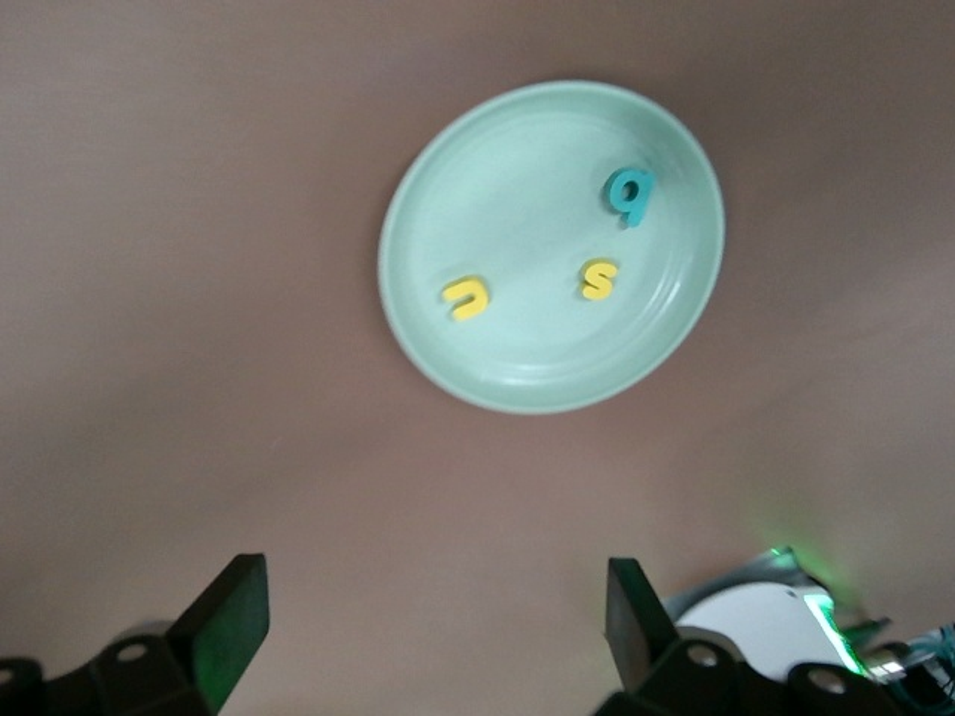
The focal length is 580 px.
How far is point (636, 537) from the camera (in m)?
0.498
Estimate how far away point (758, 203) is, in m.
0.348
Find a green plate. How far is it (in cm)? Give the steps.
Pixel: (502, 202)
Edge pixels: (424, 374), (678, 120)
Size in the image = √((678 - 424)² + (374 - 120)²) = 359 px
Actual size ≈ 19.7 cm
Distance from the camera = focal length × actual size / size in the image = 580 × 19.7 / 359 = 31.8 cm
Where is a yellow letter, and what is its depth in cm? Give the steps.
Pixel: (469, 287)
Edge pixels: (457, 279), (475, 315)
Size in the image = √((475 - 457)² + (315 - 279)²) = 40 px
Actual size ≈ 2.5 cm
Distance from the camera = focal length × actual size / size in the image = 580 × 2.5 / 40 = 36.2 cm
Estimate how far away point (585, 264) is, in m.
0.352
